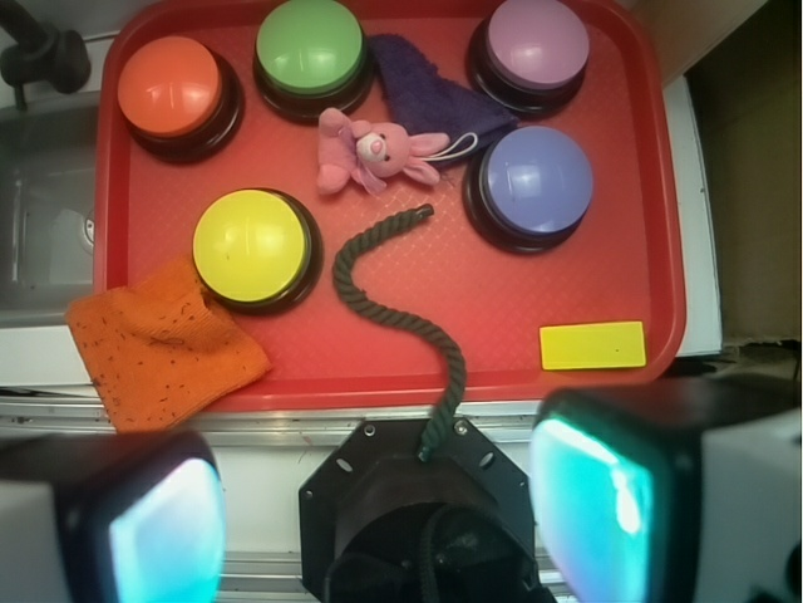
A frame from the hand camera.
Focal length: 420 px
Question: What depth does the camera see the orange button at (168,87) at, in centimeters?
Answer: About 26.7 centimeters

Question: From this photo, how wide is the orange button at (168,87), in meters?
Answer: About 0.073 meters

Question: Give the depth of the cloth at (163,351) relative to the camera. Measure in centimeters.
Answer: About 26.4 centimeters

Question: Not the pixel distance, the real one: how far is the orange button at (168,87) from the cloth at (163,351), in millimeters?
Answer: About 176 millimeters

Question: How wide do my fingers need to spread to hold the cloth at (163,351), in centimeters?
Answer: About 9.6 centimeters

